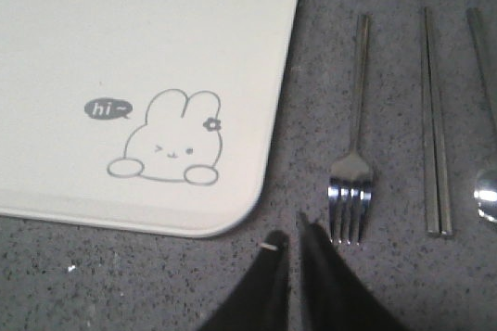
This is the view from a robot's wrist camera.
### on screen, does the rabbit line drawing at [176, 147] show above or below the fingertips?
above

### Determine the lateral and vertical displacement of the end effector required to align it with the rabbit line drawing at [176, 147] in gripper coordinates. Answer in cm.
left 7.4 centimeters / down 3.5 centimeters

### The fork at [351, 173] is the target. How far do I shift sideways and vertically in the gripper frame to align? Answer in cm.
right 3.3 centimeters / down 4.4 centimeters

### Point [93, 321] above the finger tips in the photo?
no

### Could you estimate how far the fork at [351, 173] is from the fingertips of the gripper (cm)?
15.7 centimeters

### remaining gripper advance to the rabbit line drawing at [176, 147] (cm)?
16.7 centimeters

